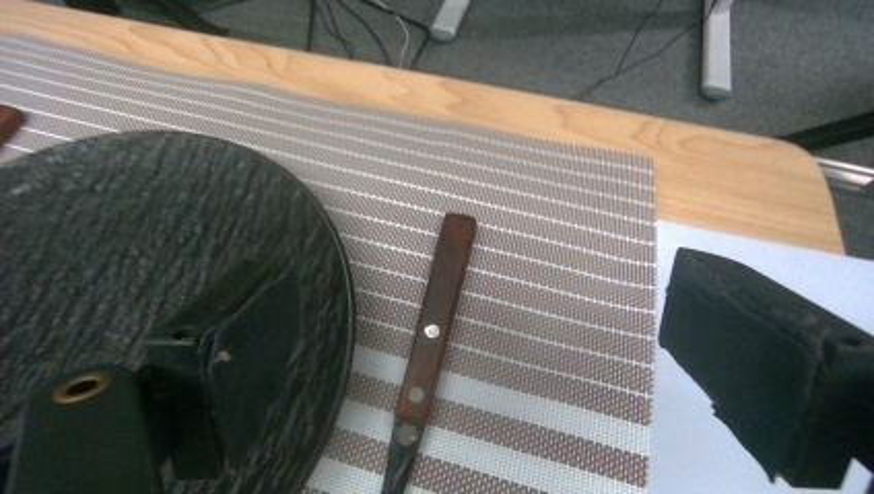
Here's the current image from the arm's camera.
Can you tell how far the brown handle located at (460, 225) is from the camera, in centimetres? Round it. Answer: 21 cm
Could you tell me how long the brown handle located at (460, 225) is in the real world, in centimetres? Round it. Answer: 10 cm
